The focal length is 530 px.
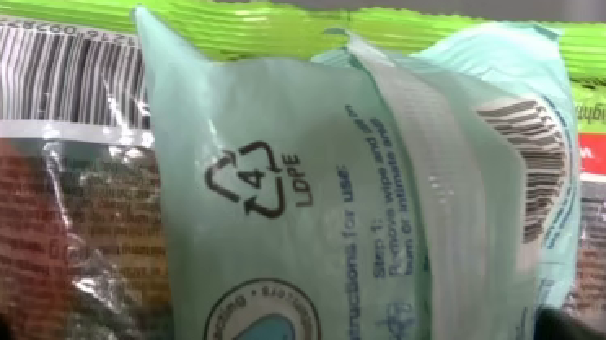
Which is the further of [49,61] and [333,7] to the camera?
[333,7]

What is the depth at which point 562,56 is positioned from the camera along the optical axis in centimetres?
10.7

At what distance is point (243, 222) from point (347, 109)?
0.079ft

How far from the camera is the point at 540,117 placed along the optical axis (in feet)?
0.314

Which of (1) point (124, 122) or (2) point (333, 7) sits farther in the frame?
(2) point (333, 7)

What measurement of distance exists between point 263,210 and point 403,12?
58mm

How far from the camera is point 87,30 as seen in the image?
0.093 meters

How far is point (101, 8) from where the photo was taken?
0.318ft

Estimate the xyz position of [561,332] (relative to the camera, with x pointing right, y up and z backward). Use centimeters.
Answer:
(4.2, -2.6, -8.8)

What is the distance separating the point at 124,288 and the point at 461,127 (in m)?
0.061

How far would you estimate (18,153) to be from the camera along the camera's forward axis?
0.290 feet

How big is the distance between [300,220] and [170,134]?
25 mm

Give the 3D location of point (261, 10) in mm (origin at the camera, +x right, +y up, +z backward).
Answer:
(-8, 32, -106)

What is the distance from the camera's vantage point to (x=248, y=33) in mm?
105

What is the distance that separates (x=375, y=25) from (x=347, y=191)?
45 millimetres

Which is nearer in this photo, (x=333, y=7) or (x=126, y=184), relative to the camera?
(x=126, y=184)

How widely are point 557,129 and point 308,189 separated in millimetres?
49

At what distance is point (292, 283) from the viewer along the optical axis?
0.078 m

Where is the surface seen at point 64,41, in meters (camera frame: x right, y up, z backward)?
(-0.043, 0.023, -0.091)

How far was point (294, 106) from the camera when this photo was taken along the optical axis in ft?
0.270

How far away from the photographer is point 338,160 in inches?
3.17
